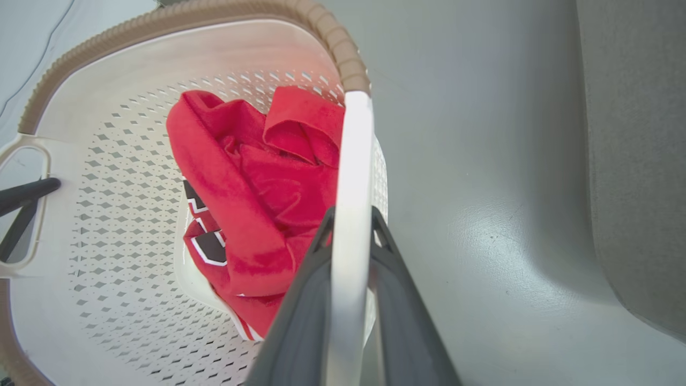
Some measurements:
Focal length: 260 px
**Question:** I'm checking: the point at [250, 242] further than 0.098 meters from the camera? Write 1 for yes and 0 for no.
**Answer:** 1

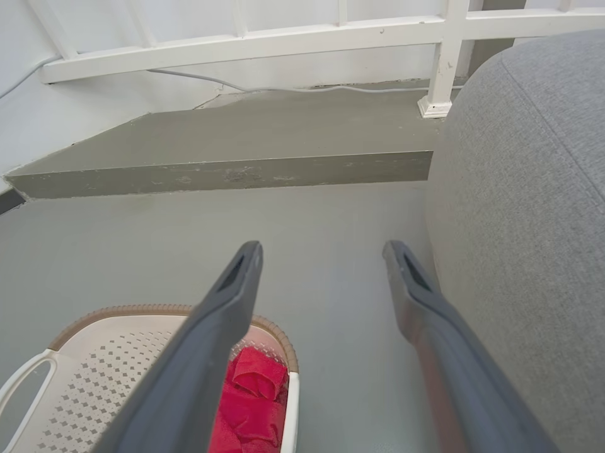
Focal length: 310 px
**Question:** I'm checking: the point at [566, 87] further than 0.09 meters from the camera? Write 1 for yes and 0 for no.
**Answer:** 1

